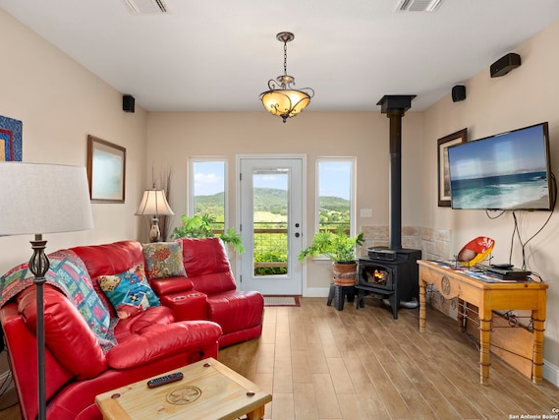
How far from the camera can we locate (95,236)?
3.63 m

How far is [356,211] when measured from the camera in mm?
5060

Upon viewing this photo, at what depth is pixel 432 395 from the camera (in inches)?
95.4

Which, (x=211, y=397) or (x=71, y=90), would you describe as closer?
(x=211, y=397)

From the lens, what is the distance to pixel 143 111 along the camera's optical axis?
4.92 metres

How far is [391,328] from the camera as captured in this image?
3.77 metres

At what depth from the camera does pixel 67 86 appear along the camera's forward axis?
10.4 ft

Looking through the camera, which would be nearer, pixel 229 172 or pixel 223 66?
pixel 223 66

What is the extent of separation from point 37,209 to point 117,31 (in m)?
1.97

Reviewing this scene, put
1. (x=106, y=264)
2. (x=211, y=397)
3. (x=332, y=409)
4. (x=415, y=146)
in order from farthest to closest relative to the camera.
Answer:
1. (x=415, y=146)
2. (x=106, y=264)
3. (x=332, y=409)
4. (x=211, y=397)

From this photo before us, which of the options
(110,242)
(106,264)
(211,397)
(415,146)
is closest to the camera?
(211,397)

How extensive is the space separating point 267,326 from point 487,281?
2.21 metres

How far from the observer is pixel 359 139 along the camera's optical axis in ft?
16.5

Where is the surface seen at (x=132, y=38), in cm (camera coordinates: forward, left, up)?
(283, 119, 138)

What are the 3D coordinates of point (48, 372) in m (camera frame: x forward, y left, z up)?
(1.70, 1.12, -0.79)

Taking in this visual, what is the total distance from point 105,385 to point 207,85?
10.2 feet

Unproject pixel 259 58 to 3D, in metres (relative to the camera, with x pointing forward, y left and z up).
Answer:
(3.23, 0.18, 1.39)

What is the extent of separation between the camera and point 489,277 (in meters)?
2.71

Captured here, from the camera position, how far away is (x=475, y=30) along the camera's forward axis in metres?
2.70

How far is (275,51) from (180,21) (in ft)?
2.83

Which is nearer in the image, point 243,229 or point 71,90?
point 71,90

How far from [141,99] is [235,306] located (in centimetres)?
293

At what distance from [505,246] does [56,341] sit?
3.45m
